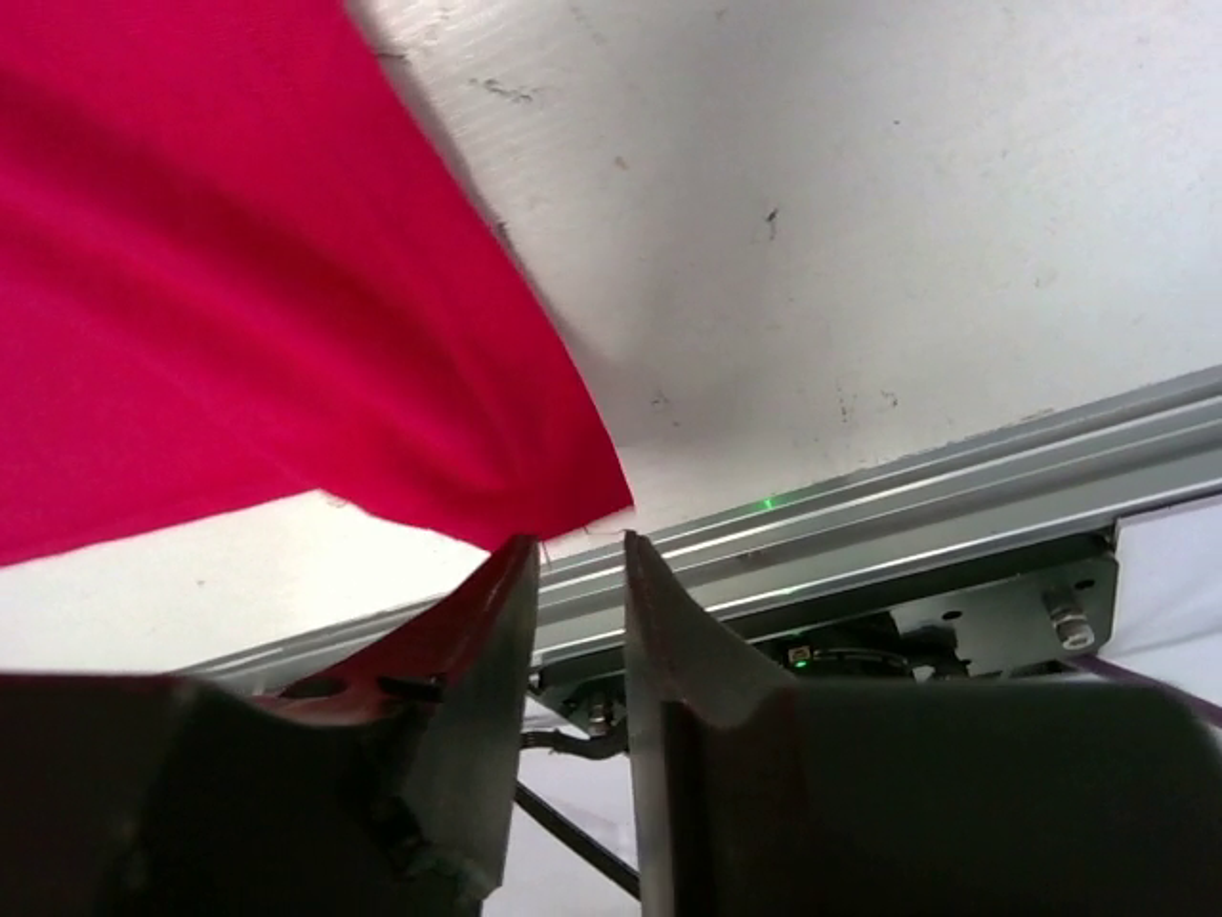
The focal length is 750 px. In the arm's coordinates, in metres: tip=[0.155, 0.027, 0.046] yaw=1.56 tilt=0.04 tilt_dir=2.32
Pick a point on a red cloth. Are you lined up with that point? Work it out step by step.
Red cloth: at (260, 304)
Spot straight below the gripper: (580, 415)
Gap right in the picture ≈ -0.062 m
Gap up in the picture ≈ 0.033 m
Picture right, in the arm's axes = (cos(yaw), sin(yaw)) = (cos(1.56), sin(1.56)) = (0.011, 1.000)
Picture up, in the arm's axes = (-sin(yaw), cos(yaw)) = (-1.000, 0.011)
Move = gap right · picture right + gap up · picture up = -0.062 · (0.011, 1.000) + 0.033 · (-1.000, 0.011) = (-0.034, -0.062) m
New position = tip + move = (0.155, 0.027) + (-0.034, -0.062) = (0.121, -0.035) m
Distance to move = √((-0.034)² + (-0.062)²) = 0.071 m
Lined up (within 0.02 m)? 0.071 ≥ 0.02, so no
